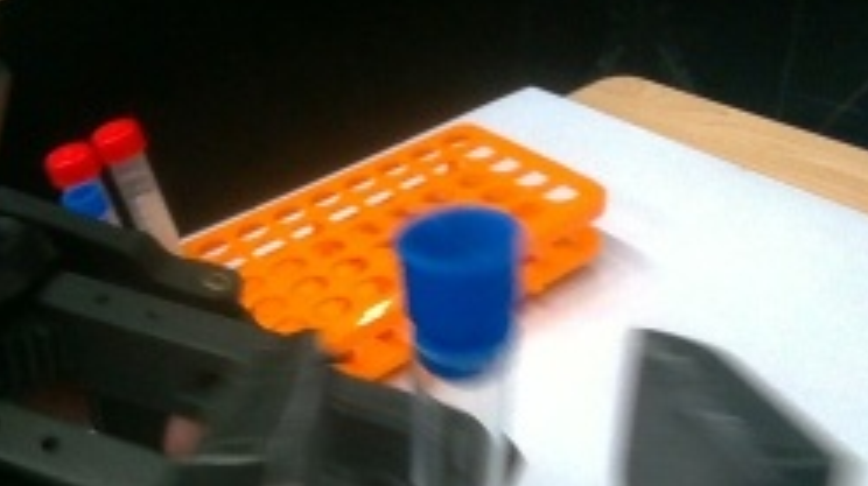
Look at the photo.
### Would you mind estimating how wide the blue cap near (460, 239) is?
1.1 cm.

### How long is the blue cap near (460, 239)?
1.8 cm.

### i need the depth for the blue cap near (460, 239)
7.7 cm.

